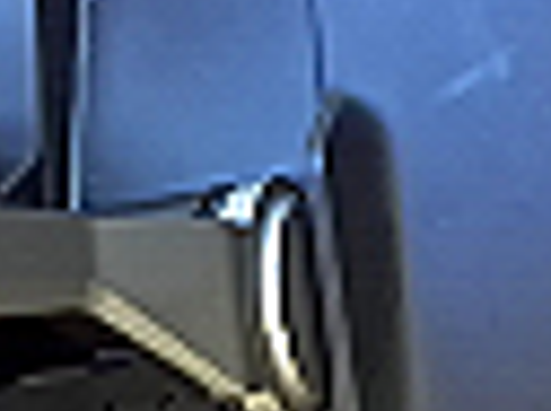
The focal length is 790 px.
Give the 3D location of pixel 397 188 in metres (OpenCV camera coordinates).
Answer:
(0.063, -0.009, 0.400)

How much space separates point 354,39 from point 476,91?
7.4cm

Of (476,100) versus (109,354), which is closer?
(109,354)

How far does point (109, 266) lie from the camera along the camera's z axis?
27.4 cm

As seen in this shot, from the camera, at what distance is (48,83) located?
533mm

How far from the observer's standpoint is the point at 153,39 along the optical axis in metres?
0.516

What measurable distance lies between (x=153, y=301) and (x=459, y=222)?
0.549 ft

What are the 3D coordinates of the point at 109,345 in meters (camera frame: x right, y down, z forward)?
(-0.061, 0.052, 0.299)

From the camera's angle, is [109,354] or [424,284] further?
[424,284]

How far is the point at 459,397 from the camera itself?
368 mm

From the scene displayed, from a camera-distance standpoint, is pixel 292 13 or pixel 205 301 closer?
pixel 205 301

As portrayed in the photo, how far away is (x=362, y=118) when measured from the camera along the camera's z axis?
41.6 cm

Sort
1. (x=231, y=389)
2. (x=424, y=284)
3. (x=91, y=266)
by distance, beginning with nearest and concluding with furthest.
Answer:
(x=91, y=266) < (x=231, y=389) < (x=424, y=284)

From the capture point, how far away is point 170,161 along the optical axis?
489mm

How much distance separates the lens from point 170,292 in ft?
0.973

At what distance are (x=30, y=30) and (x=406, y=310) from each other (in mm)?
314

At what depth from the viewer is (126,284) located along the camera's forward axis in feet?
0.918

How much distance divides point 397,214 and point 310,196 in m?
0.050

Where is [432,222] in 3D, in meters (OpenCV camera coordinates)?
(0.079, 0.009, 0.390)

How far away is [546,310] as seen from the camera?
361 millimetres

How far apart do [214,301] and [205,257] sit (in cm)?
1.8

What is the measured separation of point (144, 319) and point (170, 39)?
0.881 feet

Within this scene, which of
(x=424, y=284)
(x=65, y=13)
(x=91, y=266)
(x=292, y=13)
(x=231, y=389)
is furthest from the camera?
(x=65, y=13)
